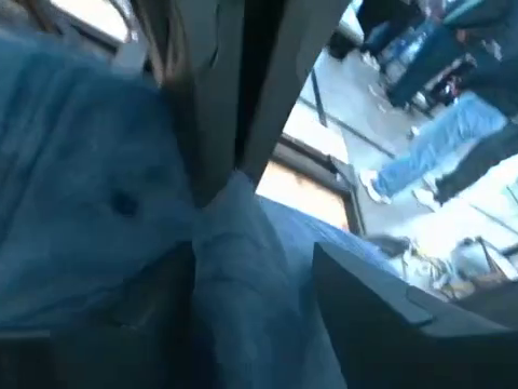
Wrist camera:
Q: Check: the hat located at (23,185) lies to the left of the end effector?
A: yes
